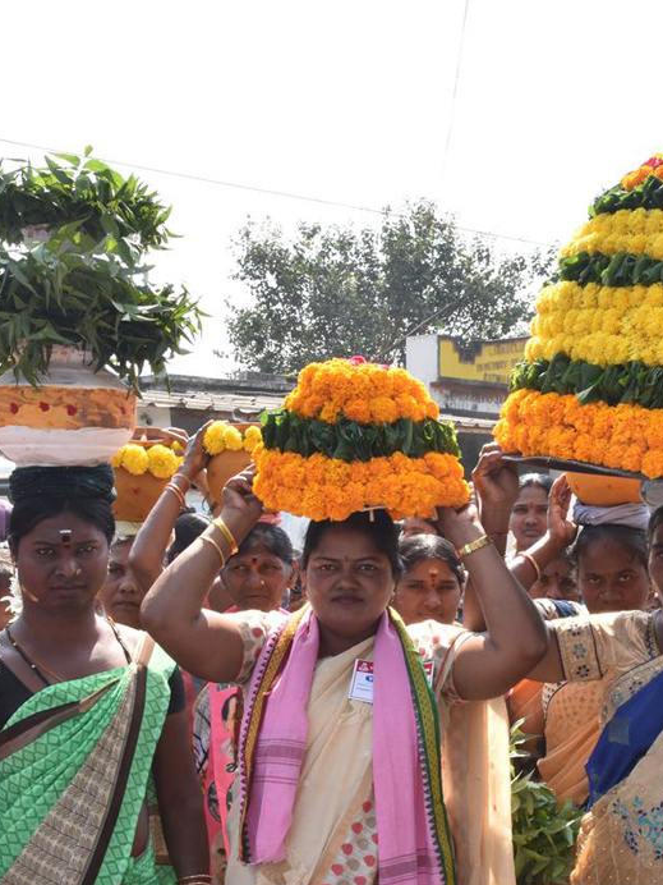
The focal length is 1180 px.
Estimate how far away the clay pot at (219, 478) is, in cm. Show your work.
Edges: (251, 453), (209, 504)
Real span ≈ 24.7 cm
Span in pixels = √((251 - 209)² + (504 - 453)²) = 66 px
Distance from the camera = focal length · real span / span in pixels = 1180 · 24.7 / 66 = 441.6 cm
